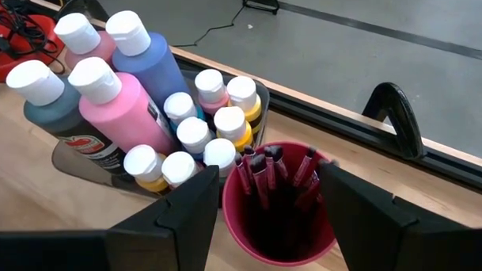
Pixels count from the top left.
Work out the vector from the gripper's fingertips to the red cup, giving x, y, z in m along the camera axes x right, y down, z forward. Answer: (-0.015, 0.046, 0.075)
